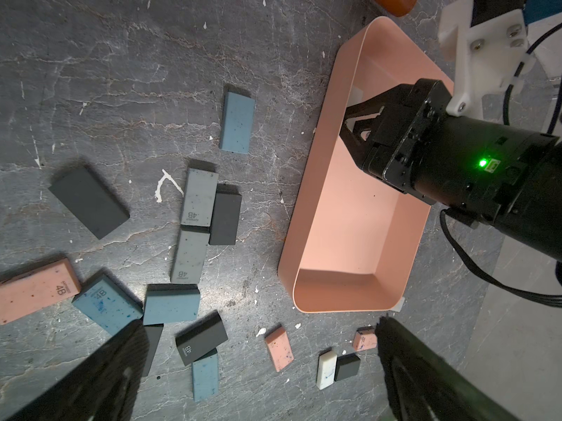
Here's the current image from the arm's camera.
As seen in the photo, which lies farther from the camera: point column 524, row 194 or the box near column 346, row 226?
The more distant is the box near column 346, row 226.
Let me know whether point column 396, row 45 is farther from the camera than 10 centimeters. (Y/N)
Y
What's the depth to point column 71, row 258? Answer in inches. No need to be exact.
Point column 71, row 258 sits about 6 inches away.
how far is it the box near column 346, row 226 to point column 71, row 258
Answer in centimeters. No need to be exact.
It comes to 27 centimeters.
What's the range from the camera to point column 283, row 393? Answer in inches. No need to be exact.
Point column 283, row 393 sits about 12 inches away.
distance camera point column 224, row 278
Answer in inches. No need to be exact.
Point column 224, row 278 sits about 9 inches away.
